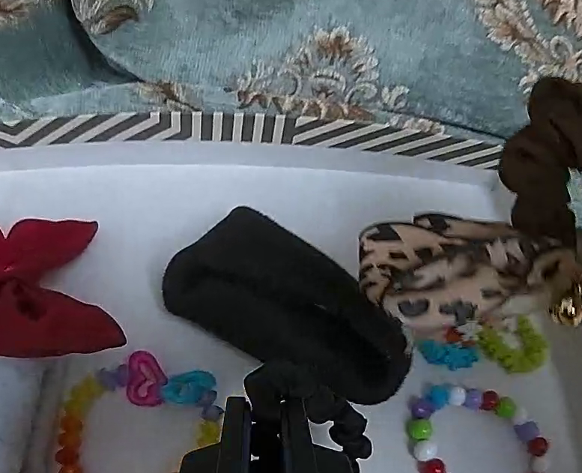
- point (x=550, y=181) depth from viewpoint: 12.5 cm.
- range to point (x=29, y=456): 13.0 cm.
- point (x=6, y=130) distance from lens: 21.8 cm.
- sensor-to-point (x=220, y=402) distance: 17.4 cm.
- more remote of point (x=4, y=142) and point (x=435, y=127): Point (x=435, y=127).
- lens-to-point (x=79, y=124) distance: 22.6 cm.
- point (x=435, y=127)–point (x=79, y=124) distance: 20.8 cm.
